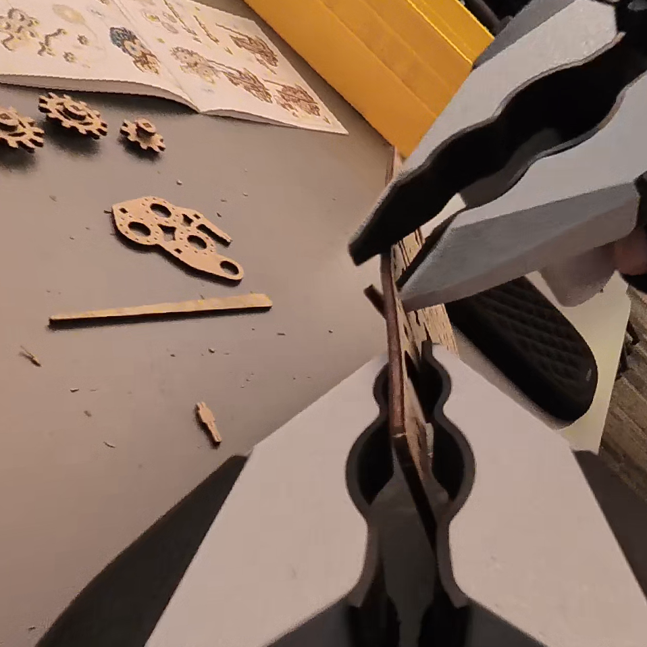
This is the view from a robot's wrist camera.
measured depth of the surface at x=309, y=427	4.0 in.
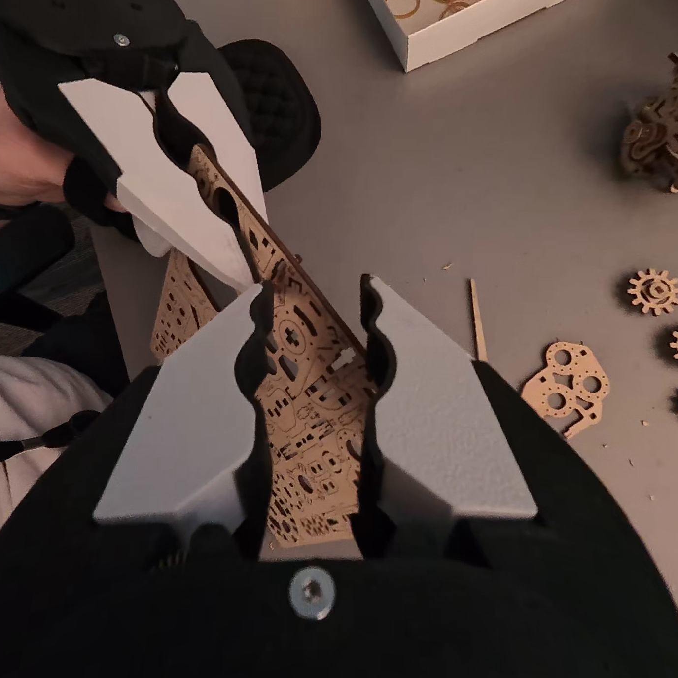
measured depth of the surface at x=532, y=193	10.8 in.
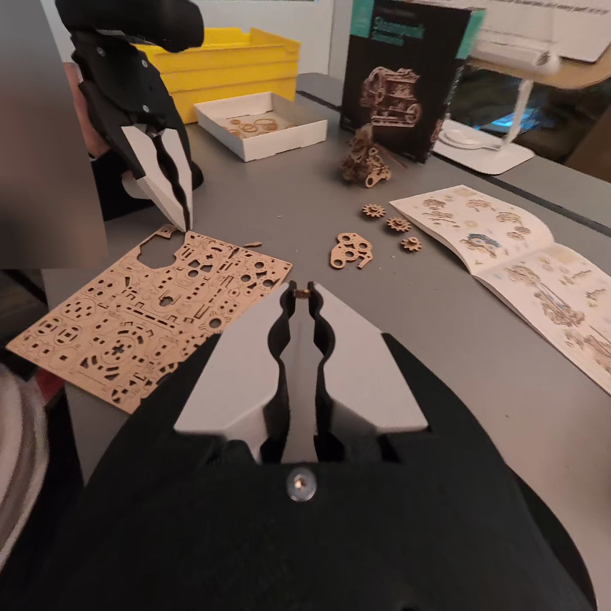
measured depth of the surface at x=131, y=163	9.2 in.
